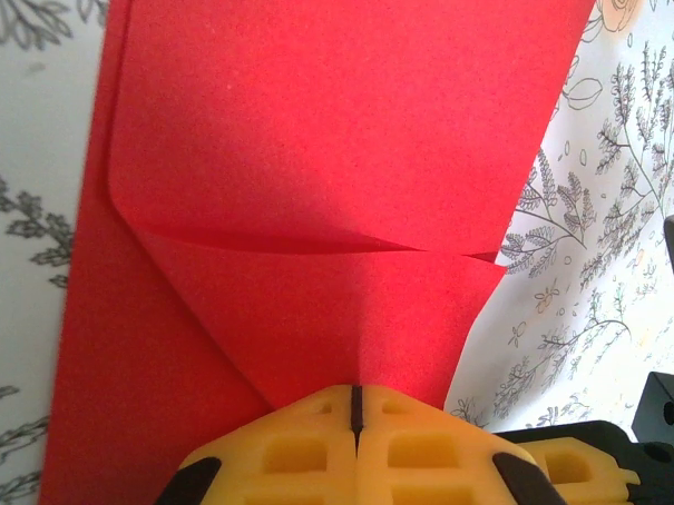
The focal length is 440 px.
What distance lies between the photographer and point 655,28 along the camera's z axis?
13.6cm

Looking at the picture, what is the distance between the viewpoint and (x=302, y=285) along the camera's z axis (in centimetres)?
7.5

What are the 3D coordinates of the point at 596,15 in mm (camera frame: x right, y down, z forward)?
(68, -62, 110)

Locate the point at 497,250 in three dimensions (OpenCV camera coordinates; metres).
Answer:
(0.043, 0.000, 0.115)

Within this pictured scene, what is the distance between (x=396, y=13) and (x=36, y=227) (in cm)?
6.1

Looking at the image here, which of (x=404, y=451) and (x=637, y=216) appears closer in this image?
(x=404, y=451)

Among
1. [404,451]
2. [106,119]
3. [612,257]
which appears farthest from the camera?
[612,257]

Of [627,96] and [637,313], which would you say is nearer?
[627,96]

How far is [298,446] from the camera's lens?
0.234 feet

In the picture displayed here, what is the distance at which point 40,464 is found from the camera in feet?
0.19

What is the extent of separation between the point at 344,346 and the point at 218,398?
1.05 inches

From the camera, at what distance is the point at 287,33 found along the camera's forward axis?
0.06 metres

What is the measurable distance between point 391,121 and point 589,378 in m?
0.20

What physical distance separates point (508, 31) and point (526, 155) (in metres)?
0.03

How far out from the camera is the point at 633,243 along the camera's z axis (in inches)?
7.57

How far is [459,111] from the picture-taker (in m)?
0.09

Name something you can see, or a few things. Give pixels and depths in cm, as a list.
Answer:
- sheet (344,125): 7.1 cm

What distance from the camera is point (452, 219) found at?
97 millimetres
